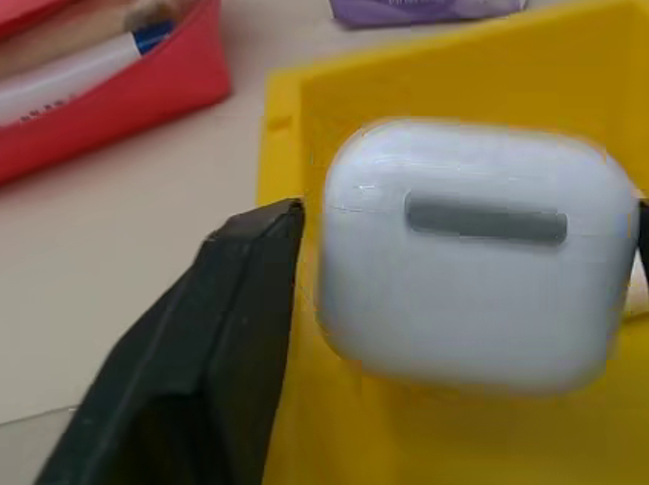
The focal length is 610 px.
The depth of the white case is 10 centimeters.
For the white case, the width is 5 centimeters.
